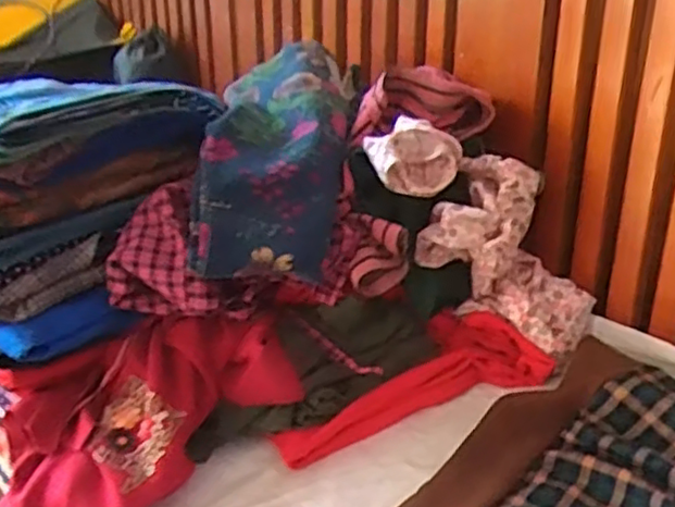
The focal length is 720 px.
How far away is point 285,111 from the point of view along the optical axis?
702 mm

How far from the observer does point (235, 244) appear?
1.910 ft

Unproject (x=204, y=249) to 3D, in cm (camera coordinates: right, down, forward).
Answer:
(-10.4, -0.3, 56.7)

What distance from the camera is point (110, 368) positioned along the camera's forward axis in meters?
0.64

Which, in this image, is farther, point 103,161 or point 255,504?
point 103,161

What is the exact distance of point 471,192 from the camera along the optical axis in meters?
0.67

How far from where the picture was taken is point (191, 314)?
629 millimetres

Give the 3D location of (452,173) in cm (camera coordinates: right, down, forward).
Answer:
(10.5, -7.3, 65.6)

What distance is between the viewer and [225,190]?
2.003ft

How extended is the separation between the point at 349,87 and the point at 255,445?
1.301 feet

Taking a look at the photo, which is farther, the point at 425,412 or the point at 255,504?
the point at 425,412

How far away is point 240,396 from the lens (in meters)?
0.63

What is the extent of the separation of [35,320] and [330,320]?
0.849 ft

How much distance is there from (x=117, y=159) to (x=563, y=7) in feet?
1.44

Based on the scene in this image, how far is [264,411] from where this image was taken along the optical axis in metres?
0.64

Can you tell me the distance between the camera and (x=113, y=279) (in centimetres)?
61.3

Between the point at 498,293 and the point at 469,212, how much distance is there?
0.10 meters

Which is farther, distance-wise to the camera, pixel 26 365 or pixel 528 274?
pixel 528 274

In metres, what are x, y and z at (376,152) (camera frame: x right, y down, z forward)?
(0.035, -0.090, 0.645)

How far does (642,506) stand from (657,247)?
233 millimetres

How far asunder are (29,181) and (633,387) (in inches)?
20.79
